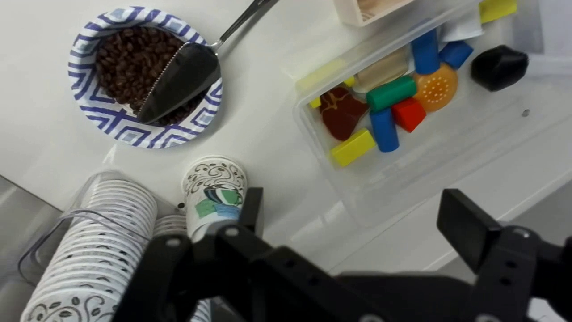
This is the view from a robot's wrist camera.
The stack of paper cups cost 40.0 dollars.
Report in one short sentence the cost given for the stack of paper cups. The stack of paper cups cost 40.0 dollars.
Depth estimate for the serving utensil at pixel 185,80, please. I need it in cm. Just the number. 34.6
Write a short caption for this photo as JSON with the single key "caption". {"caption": "A robot gripper above a white surface with paper cups, a bowl of coffee beans and a clear bin of colorful blocks and toy food"}
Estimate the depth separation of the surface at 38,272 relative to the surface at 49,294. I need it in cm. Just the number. 7.4
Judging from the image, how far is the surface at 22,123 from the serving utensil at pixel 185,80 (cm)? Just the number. 19.8
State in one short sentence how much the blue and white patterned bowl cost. The photo doesn't show what the bowl cost, so I can't tell.
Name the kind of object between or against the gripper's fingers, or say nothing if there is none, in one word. cup
